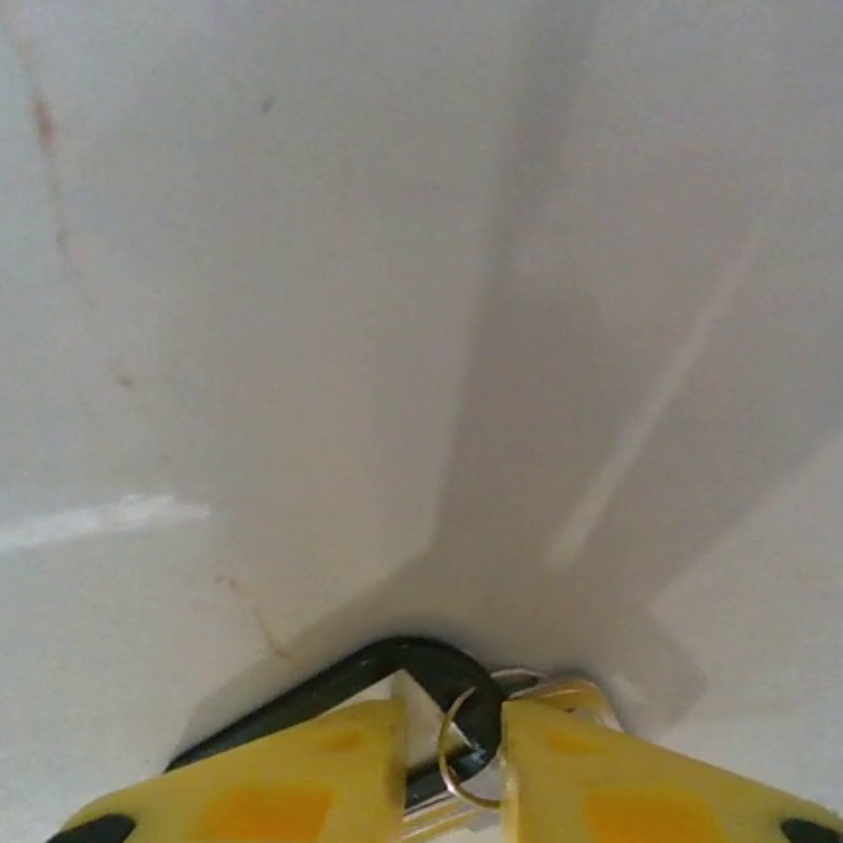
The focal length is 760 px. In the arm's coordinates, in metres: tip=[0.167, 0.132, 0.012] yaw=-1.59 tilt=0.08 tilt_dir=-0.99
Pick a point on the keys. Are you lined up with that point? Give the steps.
Keys: pixel (431, 661)
Where the gripper would land: (454, 737)
Offset right in the picture ~ -0.002 m
Offset up in the picture ~ 0.013 m
Picture right, in the arm's axes = (cos(yaw), sin(yaw)) = (cos(-1.59), sin(-1.59)) = (-0.019, -1.000)
Picture up, in the arm's axes = (-sin(yaw), cos(yaw)) = (1.000, -0.019)
Move = offset right * picture right + offset up * picture up = -0.002 * (-0.019, -1.000) + 0.013 * (1.000, -0.019) = (0.013, 0.002) m
New position = tip + move = (0.167, 0.132) + (0.013, 0.002) = (0.180, 0.134) m
Length of the move = sqrt(0.013**2 + 0.002**2) = 0.013 m
Lined up (within 0.02 m)? 0.013 < 0.02, so yes
